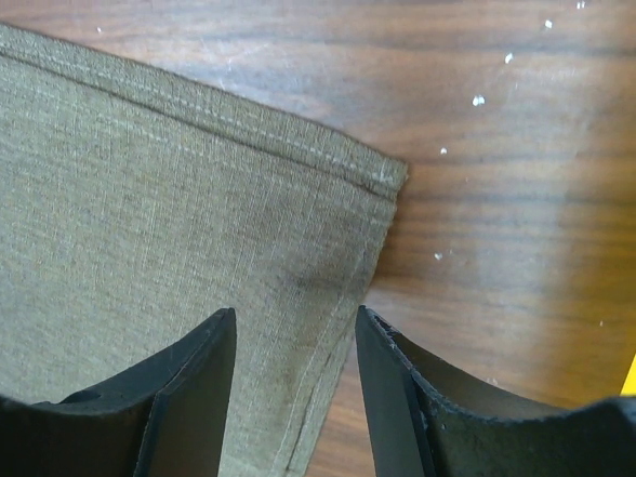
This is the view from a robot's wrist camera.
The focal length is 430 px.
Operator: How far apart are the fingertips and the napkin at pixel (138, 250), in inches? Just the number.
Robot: 3.3
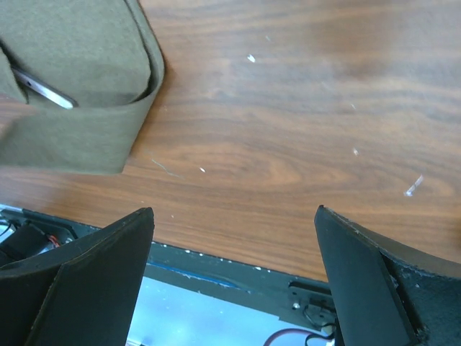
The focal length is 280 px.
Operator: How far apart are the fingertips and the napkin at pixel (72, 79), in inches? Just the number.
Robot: 10.8
